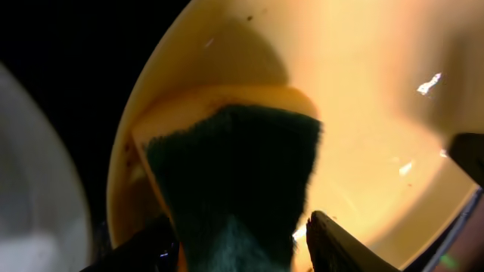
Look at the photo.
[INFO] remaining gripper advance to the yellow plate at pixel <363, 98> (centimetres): 3.7
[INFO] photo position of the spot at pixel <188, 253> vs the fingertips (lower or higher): lower
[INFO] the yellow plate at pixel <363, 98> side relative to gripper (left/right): right
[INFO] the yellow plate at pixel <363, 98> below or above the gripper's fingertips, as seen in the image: above
